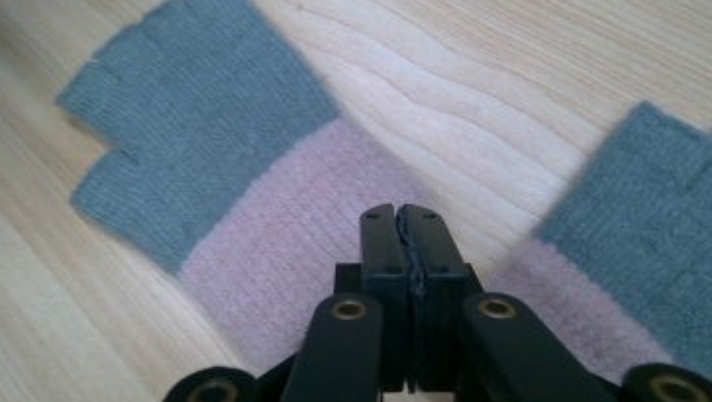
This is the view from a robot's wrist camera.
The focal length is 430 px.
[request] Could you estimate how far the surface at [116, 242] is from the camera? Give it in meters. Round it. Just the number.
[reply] 0.17
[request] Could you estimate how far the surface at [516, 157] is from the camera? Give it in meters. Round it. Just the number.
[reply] 0.16
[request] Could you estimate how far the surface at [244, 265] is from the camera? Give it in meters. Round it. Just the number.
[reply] 0.14
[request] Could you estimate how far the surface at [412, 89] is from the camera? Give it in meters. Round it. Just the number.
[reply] 0.17
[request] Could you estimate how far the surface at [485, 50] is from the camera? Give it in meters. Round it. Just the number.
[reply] 0.17
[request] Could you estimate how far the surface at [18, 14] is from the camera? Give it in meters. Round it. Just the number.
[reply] 0.21
